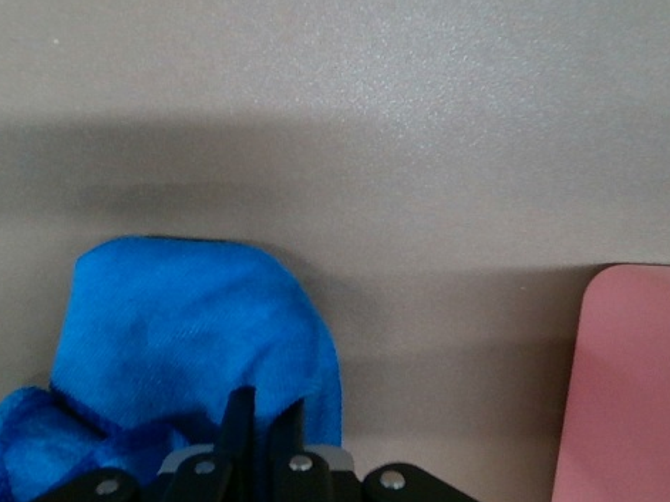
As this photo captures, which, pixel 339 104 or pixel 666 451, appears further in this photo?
pixel 339 104

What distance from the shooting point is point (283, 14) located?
0.517ft

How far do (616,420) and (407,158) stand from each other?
3.72 inches

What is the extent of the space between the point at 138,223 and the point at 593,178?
0.144 metres

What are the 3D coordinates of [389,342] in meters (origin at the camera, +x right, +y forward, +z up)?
(0.018, 0.186, -0.030)

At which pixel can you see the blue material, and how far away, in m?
[185,347], 0.158 m

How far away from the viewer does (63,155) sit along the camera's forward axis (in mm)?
162

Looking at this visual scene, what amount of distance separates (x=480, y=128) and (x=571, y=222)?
43 millimetres

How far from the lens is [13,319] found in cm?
17.3

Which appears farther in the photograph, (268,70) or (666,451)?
(268,70)

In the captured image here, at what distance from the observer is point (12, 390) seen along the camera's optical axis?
0.586ft

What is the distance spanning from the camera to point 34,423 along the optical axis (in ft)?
0.528

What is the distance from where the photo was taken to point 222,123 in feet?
0.537

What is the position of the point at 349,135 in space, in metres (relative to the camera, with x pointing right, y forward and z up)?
(0.004, 0.168, 0.035)

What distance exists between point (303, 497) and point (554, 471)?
133mm

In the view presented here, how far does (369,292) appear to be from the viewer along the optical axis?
0.593 feet

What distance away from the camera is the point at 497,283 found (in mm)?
184

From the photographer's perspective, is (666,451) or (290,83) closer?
(666,451)
